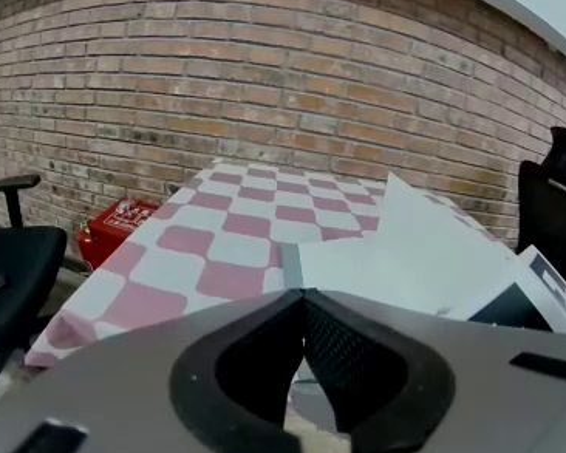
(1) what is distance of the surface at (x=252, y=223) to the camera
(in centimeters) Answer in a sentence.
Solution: In camera coordinates, the surface at (x=252, y=223) has a depth of 43.0 cm.
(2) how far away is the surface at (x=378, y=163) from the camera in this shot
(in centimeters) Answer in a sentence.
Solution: The distance between the lens and the surface at (x=378, y=163) is 69.4 cm.
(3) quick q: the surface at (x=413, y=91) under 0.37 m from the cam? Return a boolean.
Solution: false
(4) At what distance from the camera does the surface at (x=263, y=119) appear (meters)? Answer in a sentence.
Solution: From where the picture was taken, the surface at (x=263, y=119) is about 0.642 m away.
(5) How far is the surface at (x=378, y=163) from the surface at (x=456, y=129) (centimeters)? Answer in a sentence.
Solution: The surface at (x=456, y=129) lies at a distance from the surface at (x=378, y=163) of about 30.9 cm.
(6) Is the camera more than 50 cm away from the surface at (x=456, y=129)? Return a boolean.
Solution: true
